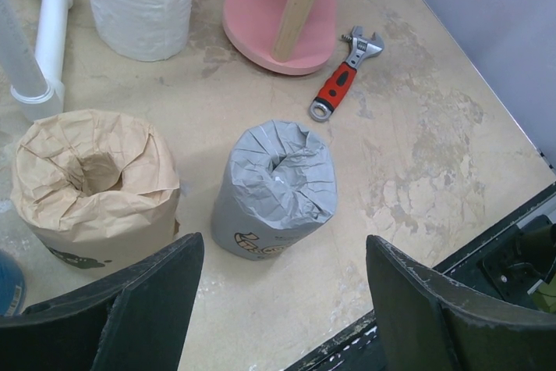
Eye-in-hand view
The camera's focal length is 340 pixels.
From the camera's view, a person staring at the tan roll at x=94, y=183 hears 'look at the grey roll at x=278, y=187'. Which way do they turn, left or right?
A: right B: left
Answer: A
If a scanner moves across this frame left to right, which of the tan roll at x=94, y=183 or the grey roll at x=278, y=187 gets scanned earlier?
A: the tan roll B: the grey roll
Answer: A
